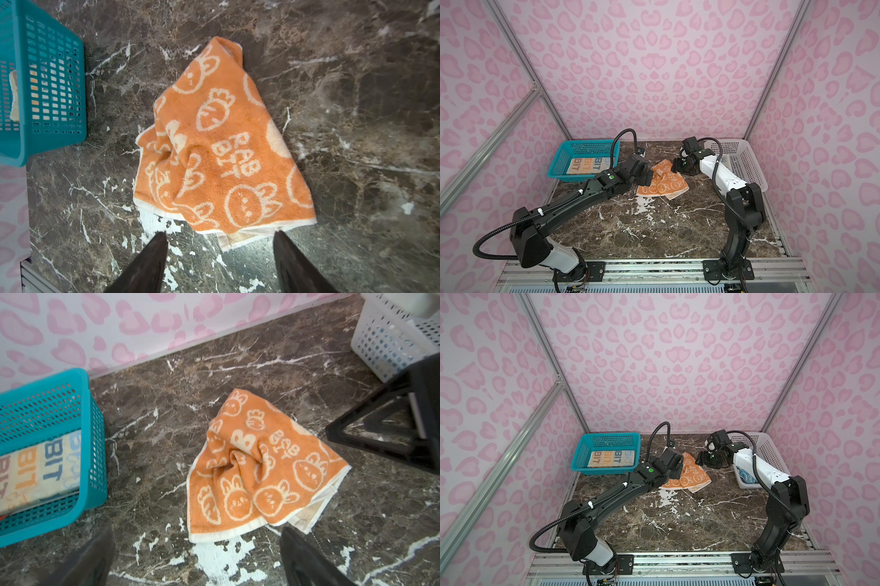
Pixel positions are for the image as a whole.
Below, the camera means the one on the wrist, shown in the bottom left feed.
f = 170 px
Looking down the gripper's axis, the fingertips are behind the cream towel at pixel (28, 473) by 9 in.
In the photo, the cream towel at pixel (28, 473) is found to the left of the gripper.
